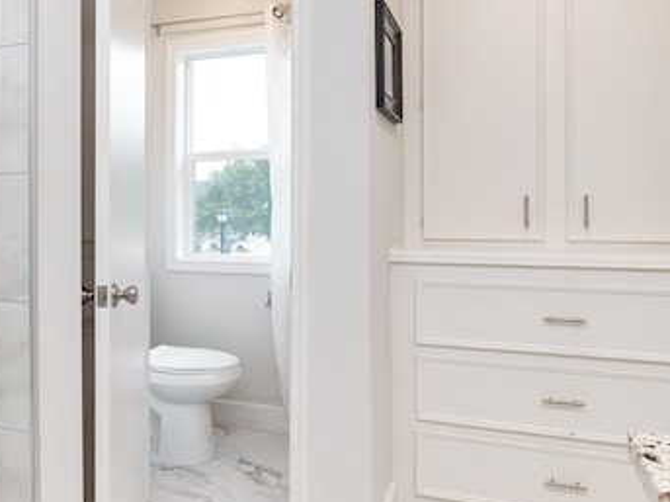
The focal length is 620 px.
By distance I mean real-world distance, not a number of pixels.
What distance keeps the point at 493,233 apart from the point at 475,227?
0.23 ft

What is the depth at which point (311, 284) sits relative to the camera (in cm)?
202

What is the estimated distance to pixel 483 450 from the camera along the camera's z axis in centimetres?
228

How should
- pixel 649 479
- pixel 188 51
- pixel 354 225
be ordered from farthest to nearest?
pixel 188 51 → pixel 354 225 → pixel 649 479

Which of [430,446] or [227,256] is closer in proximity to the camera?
[430,446]

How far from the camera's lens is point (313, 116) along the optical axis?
197 centimetres

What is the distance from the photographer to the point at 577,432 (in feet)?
7.21

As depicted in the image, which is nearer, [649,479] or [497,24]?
[649,479]

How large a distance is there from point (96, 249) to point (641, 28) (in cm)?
210

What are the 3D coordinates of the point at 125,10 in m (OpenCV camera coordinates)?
(-0.61, -0.69, 1.70)

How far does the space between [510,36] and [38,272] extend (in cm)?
198

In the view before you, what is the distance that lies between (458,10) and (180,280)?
1951mm

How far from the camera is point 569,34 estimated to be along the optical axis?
7.94 feet

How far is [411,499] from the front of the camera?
7.68 ft

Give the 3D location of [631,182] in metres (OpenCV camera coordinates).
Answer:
(1.10, -0.26, 2.42)

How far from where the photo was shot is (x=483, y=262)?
7.30 ft

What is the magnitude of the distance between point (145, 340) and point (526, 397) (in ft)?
4.32

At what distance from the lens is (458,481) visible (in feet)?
7.53

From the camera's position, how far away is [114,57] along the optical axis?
1562 mm

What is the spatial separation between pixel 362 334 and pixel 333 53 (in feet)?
2.93

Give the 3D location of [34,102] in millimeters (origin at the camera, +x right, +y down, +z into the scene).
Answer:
(-692, -341, 1350)

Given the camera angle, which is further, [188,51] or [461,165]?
[188,51]

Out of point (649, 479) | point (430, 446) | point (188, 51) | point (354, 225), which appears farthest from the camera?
point (188, 51)
